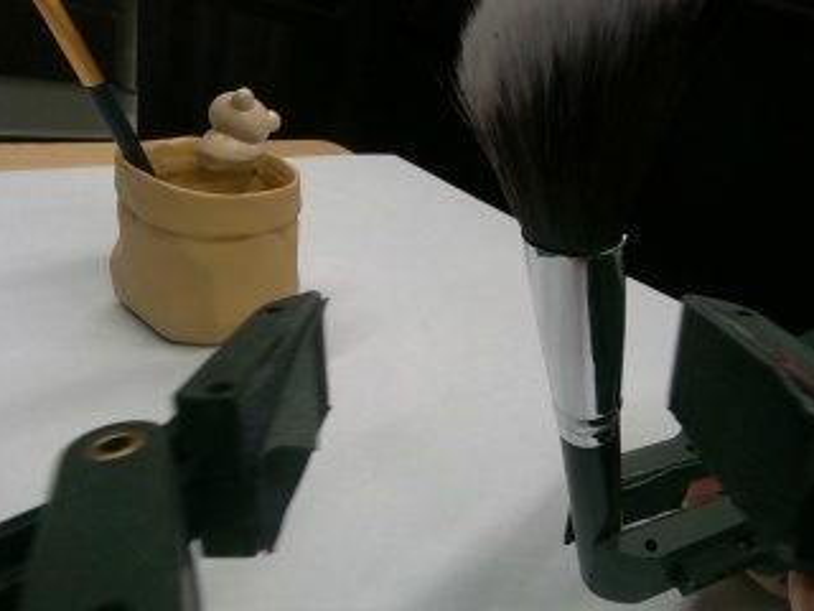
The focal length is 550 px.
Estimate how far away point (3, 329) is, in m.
0.23
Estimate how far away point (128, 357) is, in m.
0.24
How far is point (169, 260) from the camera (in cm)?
23.0
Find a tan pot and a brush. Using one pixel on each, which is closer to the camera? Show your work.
Tan pot: pixel (207, 248), depth ~ 22.9 cm
Brush: pixel (100, 85), depth ~ 20.2 cm
Depths: 20.2 < 22.9
Closer: brush
